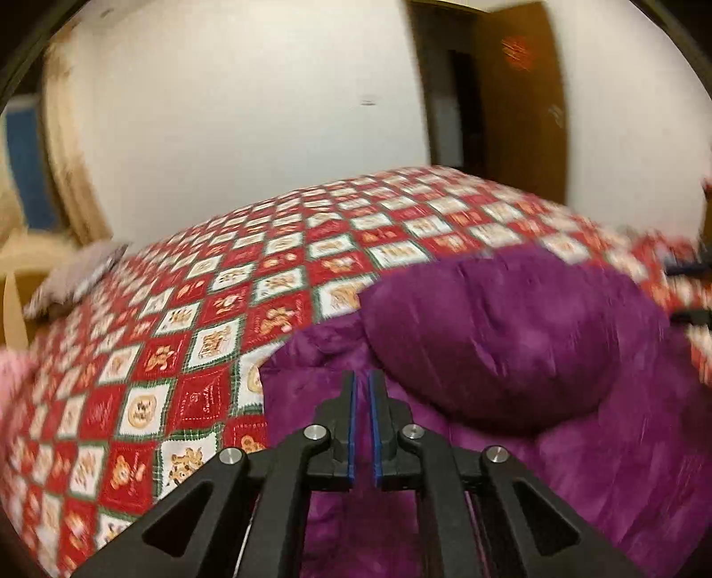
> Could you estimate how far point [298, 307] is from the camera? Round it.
Approx. 34 cm.
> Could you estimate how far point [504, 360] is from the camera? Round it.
Approx. 13 cm.
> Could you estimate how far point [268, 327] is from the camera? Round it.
Approx. 32 cm.
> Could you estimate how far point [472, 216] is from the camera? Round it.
Approx. 52 cm.
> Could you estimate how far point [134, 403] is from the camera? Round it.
Approx. 24 cm.
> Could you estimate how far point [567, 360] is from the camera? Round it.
Approx. 12 cm.
